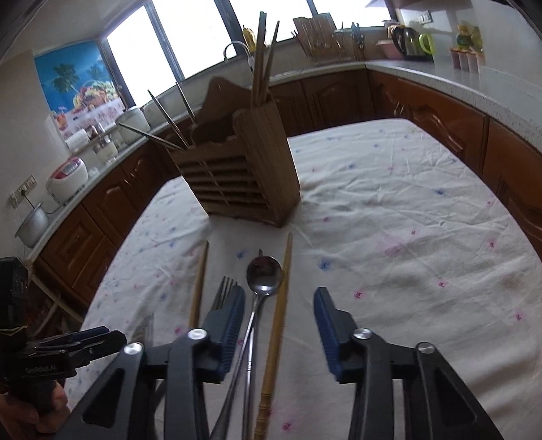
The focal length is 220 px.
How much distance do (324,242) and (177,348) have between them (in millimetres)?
181

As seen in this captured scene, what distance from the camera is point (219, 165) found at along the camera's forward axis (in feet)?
0.798

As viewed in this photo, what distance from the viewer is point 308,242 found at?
229 millimetres

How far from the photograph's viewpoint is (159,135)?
4.334 ft

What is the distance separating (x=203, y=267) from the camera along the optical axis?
0.254m

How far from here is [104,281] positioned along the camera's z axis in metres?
0.318

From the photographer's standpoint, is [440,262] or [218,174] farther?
[218,174]

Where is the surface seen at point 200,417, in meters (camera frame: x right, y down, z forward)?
(-0.019, 0.051, 0.039)

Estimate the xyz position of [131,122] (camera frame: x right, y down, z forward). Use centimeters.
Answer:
(-116.5, -83.2, 146.7)

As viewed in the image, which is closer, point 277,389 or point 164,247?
point 277,389

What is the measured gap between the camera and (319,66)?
122.8cm

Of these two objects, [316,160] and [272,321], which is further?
[316,160]

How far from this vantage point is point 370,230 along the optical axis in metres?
0.210

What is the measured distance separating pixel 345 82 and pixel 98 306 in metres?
1.305

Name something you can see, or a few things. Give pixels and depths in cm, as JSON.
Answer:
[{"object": "wooden holder", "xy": [244, 175], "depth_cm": 23.5}]

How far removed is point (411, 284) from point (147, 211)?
0.520 meters

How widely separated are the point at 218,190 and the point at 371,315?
228 millimetres

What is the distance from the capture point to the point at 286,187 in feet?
0.861
